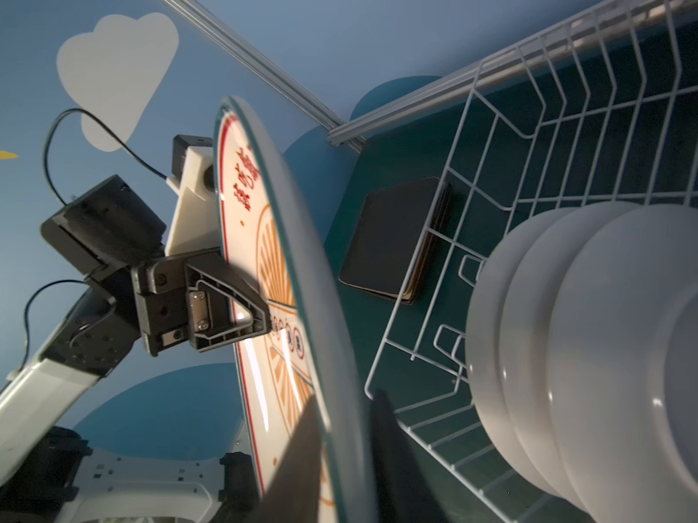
Which is further into the scene, the surface at (237,168) or the surface at (271,42)?
The surface at (271,42).
If I'm looking through this camera, how far away is the surface at (661,314) in cm?
~16cm.
Calculate the distance from the surface at (271,42) to the surface at (659,390). I need it in cm.
~81cm.
Is the surface at (542,454) more distant from the camera than 12cm? Reply YES or NO.
YES.
Where along the depth axis is the surface at (425,183), counting from the camera in cm?
~51cm.
